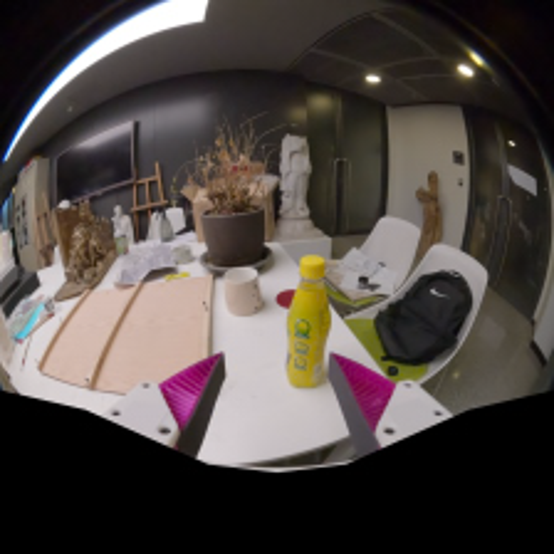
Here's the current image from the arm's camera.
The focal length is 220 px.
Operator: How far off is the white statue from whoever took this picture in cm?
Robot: Approximately 232.6 cm.
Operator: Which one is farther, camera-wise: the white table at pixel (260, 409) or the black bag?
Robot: The more distant is the black bag.
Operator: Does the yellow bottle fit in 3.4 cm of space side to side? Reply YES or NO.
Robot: NO
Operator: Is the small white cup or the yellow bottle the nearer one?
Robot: Going with the yellow bottle.
